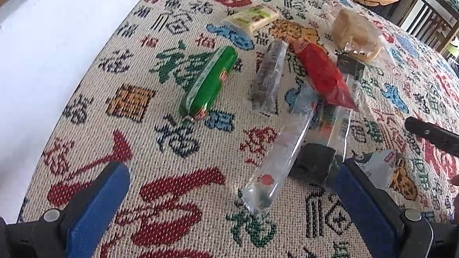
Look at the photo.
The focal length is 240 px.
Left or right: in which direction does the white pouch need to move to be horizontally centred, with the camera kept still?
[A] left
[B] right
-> A
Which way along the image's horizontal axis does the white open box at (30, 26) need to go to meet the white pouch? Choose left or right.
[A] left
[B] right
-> B
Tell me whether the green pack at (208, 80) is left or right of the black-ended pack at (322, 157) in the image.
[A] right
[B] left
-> B
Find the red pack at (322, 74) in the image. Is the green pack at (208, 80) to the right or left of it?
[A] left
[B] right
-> A
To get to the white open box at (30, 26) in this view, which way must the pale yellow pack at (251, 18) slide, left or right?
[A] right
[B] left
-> B
